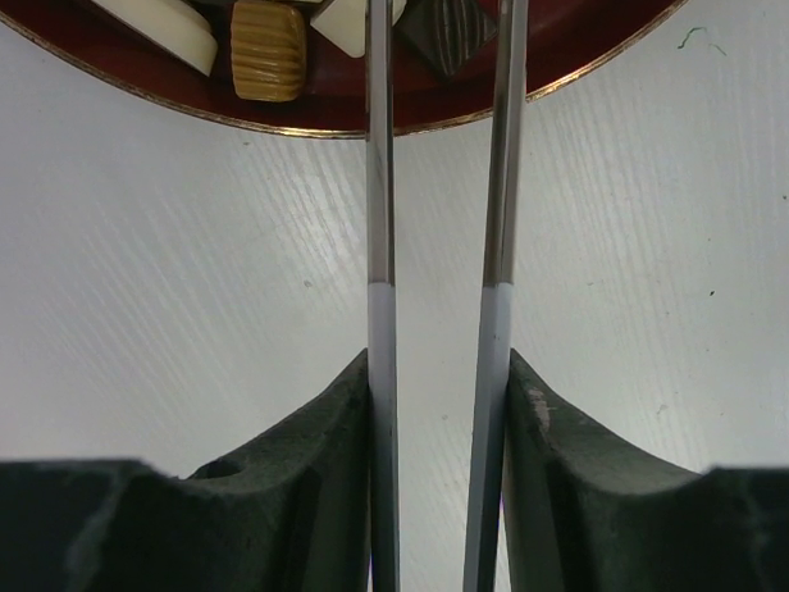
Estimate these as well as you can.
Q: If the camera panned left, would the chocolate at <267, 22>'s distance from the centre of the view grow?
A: no
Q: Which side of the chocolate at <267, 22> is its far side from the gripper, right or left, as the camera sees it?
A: left
